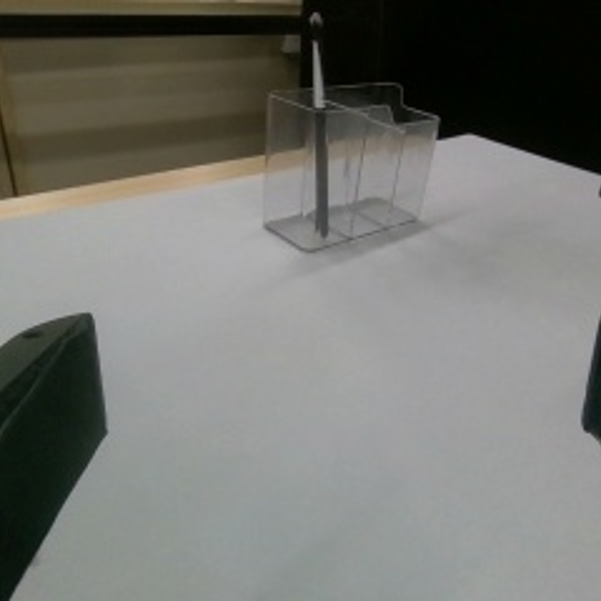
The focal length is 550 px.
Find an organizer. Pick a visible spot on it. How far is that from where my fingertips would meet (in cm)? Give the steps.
Where the fingertips would meet: at (337, 337), depth ≈ 11.4 cm
Organizer: at (346, 164), depth ≈ 37.2 cm
Ahead = object depth - fingertip depth = 37.2 - 11.4 = 25.8 cm
Right of the fingertips ≈ 2.8 cm
Down from the fingertips ≈ -10.1 cm
Straight-line distance = √(ahead² + right² + down²) = √(25.8² + 2.8² + (-10.1)²) = 27.8 cm
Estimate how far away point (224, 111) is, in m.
1.780
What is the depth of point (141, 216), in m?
0.426
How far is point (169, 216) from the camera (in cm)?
43.0
